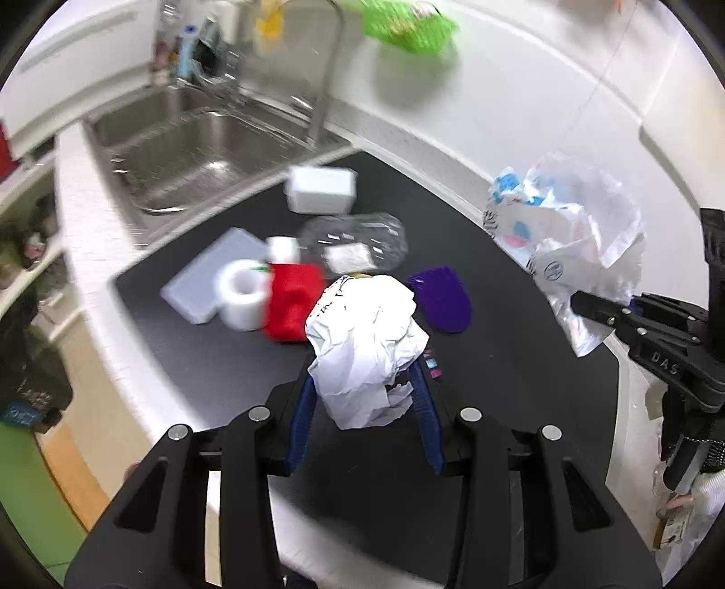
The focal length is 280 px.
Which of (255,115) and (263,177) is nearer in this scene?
(263,177)

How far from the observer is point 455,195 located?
0.459m

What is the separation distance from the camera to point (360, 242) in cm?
25.8

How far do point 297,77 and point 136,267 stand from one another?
0.539 meters

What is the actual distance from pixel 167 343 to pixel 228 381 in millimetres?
66

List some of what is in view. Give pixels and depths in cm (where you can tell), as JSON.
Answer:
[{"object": "clear plastic container", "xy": [358, 244]}, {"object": "tape roll", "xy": [242, 295], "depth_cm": 19.6}, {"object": "black mat", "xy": [217, 353], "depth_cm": 20.5}, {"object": "white lid", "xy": [213, 275], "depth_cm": 23.5}, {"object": "green basket", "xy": [407, 25]}, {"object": "steel sink", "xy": [190, 146], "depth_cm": 47.7}]

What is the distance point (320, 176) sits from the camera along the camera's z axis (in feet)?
0.995

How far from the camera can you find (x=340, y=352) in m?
0.103

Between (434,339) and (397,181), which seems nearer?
(434,339)

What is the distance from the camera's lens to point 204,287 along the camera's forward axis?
0.228 meters

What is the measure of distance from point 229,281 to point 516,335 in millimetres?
323

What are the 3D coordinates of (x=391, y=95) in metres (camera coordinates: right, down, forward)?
(0.053, -0.364, 0.416)

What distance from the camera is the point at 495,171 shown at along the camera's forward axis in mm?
401

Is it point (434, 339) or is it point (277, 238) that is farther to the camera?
point (434, 339)

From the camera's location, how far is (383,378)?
0.336ft

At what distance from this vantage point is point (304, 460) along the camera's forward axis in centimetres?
17.9

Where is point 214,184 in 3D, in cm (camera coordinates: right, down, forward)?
(-33.5, -24.8, 53.1)

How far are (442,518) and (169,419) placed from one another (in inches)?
9.29
